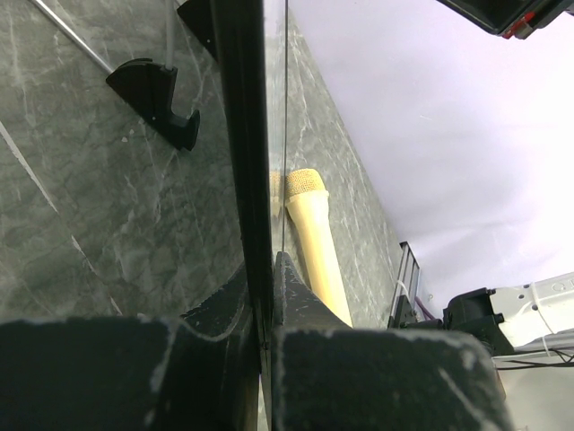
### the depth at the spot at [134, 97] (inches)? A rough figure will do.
~10 in

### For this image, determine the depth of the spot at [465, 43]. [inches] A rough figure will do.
~24 in

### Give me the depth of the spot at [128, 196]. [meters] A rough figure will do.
~0.23 m

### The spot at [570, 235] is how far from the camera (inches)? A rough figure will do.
~27 in

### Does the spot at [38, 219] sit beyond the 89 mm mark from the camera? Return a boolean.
true

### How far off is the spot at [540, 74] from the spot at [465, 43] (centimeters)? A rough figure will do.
~14 cm

